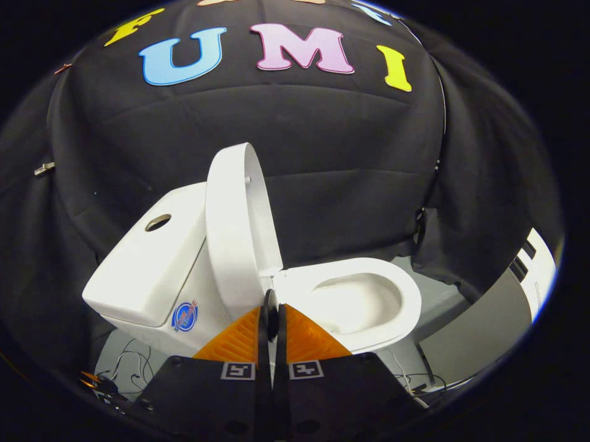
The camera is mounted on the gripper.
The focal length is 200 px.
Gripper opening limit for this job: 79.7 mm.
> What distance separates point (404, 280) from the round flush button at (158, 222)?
Roughly 61.1 cm
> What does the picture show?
A gripper with orange fingers is in front of a white toilet with its lid up, with black cloth and colourful letters behind it.
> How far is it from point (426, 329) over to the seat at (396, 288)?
Roughly 56.6 cm
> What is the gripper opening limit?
The gripper opening limit is 79.7 mm.
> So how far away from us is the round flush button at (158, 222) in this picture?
Roughly 26.3 cm
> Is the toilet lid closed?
No, the toilet lid is raised.
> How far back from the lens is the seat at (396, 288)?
Roughly 48.4 cm
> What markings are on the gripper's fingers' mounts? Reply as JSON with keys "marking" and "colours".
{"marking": "square fiducial tags", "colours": ["black", "white"]}
